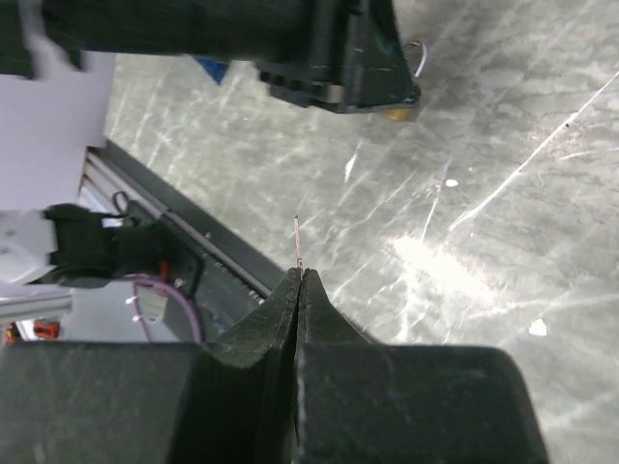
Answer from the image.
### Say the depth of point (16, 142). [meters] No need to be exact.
0.59

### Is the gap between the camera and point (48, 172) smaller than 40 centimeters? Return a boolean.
False

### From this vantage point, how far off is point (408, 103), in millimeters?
260

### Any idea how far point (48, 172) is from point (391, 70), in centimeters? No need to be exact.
65

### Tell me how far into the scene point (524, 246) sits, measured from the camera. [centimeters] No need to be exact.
23

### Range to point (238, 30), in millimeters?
179

